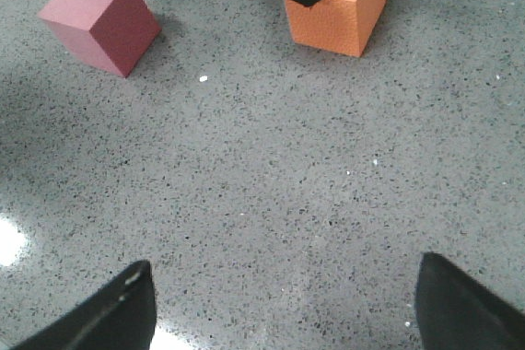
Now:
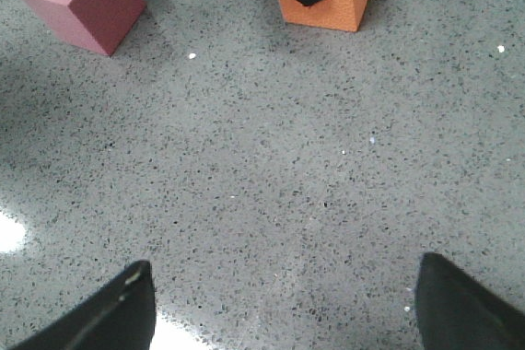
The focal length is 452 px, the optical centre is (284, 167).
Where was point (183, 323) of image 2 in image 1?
[194, 335]
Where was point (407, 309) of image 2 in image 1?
[407, 324]
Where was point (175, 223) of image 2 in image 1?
[187, 238]
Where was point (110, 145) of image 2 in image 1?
[125, 163]
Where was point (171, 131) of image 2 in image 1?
[184, 150]
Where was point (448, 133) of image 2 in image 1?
[447, 156]
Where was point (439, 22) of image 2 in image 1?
[440, 51]
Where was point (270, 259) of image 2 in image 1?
[277, 274]
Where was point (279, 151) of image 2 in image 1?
[287, 171]
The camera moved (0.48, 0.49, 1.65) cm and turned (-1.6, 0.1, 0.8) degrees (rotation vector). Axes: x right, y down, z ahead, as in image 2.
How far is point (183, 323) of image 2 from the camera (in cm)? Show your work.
In image 1: (194, 335)
Lens distortion: small
With the camera's turn undone = (194, 335) rotated by (1.6, -0.1, -0.8) degrees = (196, 322)
Disparity in x = 196 - 183 = 13 px
Pixels from centre = 196 - 284 = -88 px
Depth = (focal length · move right - pixels from centre · move ahead) / disparity = (452 · 0.48 - (-88) · 1.65) / 13 = (216.96 - (-145.2)) / 13 = 362.16 / 13 = 27.9 cm
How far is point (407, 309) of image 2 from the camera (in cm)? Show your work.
In image 1: (407, 324)
Lens distortion: small
With the camera's turn undone = (407, 324) rotated by (1.6, -0.1, -0.8) degrees = (407, 308)
Disparity in y = 308 - 309 = -1 px, too small to triangulate
Depth ≈ 25.9 cm
